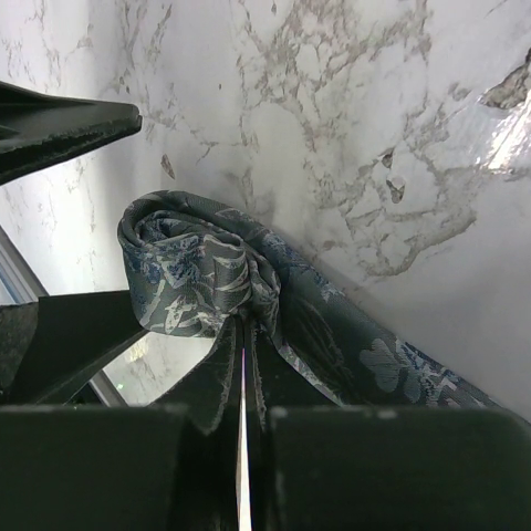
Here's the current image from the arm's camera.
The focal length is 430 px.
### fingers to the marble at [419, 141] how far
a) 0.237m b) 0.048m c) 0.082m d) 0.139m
c

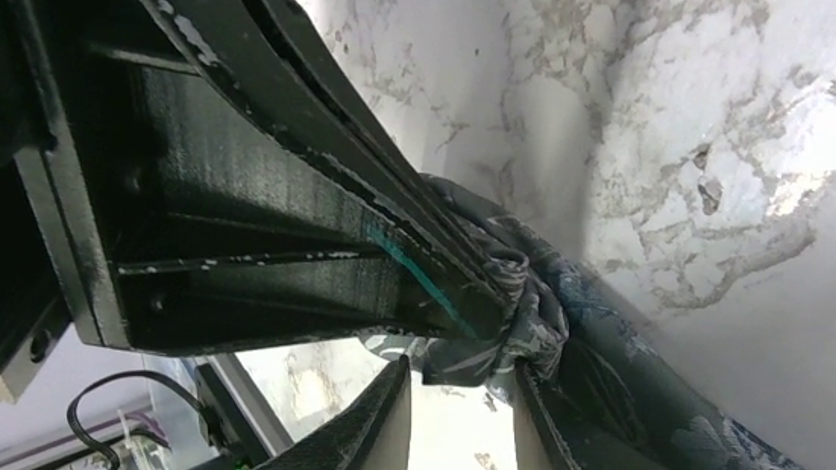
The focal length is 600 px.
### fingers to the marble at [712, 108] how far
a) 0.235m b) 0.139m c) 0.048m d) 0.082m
d

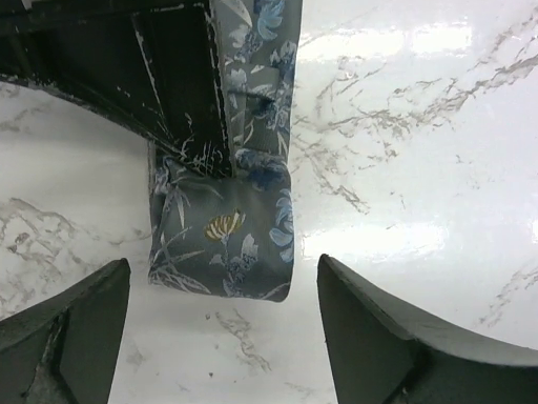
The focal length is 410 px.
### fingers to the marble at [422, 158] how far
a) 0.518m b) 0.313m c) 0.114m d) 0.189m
c

